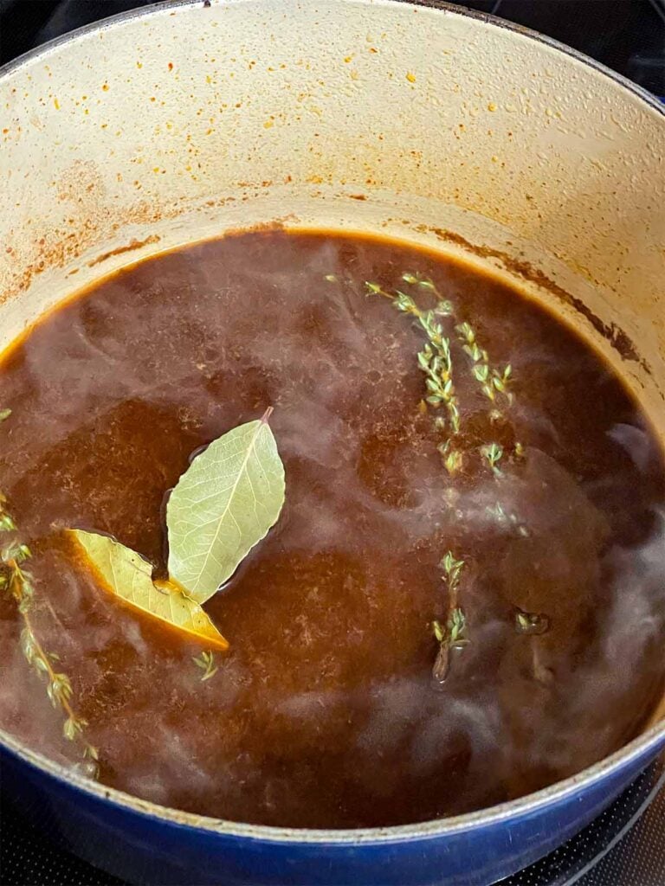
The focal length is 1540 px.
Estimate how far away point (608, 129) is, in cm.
53.1
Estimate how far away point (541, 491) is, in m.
0.52
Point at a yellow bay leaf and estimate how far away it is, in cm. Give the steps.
Location: (142, 587)
Edges: (67, 530), (227, 648)
Span in pixels = sqrt((227 - 67)^2 + (648 - 530)^2) = 199 px
Physical span ≈ 6.1 cm
Depth = focal length * physical span / span in pixels = 1540 * 6.1 / 199 = 47.2 cm
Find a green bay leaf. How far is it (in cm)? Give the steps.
Location: (223, 508)
Edges: (188, 593), (269, 410)
Span in pixels = sqrt((269 - 188)^2 + (593 - 410)^2) = 200 px
Physical span ≈ 6.3 cm
Depth = focal length * physical span / span in pixels = 1540 * 6.3 / 200 = 48.5 cm
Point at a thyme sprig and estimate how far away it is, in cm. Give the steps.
Location: (431, 359)
Edges: (408, 273), (459, 467)
Span in pixels = sqrt((459 - 408)^2 + (467 - 273)^2) = 201 px
Physical span ≈ 7.1 cm
Depth = focal length * physical span / span in pixels = 1540 * 7.1 / 201 = 54.4 cm
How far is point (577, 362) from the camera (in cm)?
55.8
